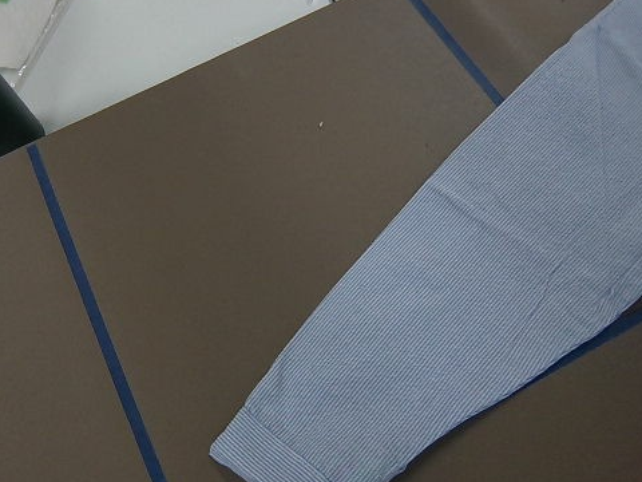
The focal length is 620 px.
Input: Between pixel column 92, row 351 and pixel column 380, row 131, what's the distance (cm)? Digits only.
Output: 31.3
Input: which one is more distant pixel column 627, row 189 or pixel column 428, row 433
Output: pixel column 627, row 189
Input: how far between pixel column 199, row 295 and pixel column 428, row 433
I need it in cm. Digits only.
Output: 21.1
